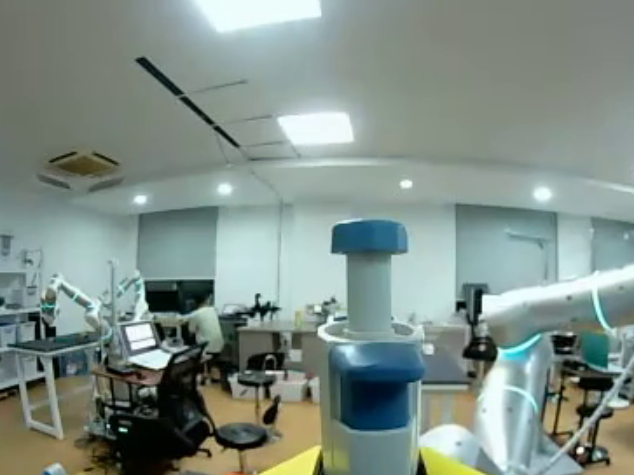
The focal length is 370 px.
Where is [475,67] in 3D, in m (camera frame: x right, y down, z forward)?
(0.970, -1.167, 2.095)

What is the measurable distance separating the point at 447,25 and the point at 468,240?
3.871m

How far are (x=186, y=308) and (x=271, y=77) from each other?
4.116 metres

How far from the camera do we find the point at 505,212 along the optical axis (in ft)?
16.624

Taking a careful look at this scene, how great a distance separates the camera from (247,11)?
1.617 m

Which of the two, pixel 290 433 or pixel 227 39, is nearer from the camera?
pixel 227 39

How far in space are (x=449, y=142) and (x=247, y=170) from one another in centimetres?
220.0

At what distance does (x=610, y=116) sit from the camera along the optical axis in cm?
215.7

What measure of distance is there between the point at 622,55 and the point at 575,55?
1.016 ft

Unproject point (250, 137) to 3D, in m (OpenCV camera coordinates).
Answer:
(-0.652, -0.986, 3.484)

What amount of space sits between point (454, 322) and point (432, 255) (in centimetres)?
100.4

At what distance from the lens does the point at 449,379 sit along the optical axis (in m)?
1.695

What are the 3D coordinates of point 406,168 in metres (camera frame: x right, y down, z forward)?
(0.953, -0.781, 3.973)

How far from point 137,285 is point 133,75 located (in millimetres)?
1970

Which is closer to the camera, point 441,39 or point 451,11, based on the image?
point 451,11

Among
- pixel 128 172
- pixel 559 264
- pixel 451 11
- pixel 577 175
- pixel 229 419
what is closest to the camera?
pixel 451 11

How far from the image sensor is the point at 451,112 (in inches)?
109.76

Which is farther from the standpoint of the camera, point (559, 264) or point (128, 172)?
point (559, 264)

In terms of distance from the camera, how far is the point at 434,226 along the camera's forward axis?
5.160 meters

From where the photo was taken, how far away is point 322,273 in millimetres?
5221

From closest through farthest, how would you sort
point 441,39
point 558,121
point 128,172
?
1. point 441,39
2. point 558,121
3. point 128,172

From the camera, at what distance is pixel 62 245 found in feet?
14.405

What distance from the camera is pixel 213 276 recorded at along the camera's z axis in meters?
5.448
